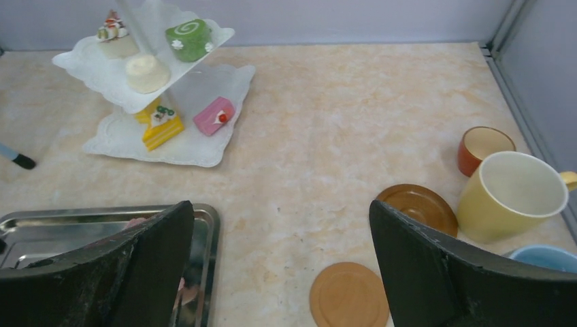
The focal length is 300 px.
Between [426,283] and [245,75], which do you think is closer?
[426,283]

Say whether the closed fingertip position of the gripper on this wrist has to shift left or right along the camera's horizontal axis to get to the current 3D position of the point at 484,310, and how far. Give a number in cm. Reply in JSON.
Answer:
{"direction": "right", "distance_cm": 4.7}

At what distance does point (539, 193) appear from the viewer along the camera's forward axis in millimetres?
321

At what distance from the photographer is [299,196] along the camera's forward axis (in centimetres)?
43.1

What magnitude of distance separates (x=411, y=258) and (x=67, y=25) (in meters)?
0.887

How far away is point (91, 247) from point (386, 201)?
0.375 metres

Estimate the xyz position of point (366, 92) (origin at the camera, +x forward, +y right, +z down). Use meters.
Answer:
(0.544, 0.144, -0.134)

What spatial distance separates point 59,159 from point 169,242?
53.0cm

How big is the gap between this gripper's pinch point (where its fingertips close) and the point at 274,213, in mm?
274

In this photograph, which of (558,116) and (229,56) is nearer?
(558,116)

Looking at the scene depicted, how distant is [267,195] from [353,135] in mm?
176

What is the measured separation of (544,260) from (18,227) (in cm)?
67.5

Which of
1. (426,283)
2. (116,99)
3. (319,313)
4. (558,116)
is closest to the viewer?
(426,283)

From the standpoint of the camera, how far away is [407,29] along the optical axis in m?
0.628

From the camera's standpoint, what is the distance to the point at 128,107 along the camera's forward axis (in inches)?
14.53

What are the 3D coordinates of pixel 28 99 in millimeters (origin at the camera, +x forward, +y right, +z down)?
(609, -545, -138)

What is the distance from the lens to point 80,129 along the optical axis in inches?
21.55

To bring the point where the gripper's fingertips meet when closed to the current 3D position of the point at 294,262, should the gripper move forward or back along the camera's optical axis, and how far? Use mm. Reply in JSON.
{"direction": "forward", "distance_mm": 227}

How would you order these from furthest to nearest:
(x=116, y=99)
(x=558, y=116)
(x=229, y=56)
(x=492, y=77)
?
(x=229, y=56), (x=492, y=77), (x=558, y=116), (x=116, y=99)

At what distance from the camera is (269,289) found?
14.15 inches

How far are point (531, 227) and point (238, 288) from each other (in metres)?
0.333

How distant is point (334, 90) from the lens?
0.556 meters

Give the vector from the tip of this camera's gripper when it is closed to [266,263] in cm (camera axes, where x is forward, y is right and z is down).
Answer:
(22.9, -2.5, 10.6)

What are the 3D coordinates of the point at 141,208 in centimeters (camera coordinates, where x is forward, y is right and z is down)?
(42.8, -21.5, 6.3)

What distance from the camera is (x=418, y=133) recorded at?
48.0 centimetres

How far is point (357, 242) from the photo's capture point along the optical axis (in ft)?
1.261

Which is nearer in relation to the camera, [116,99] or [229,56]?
[116,99]
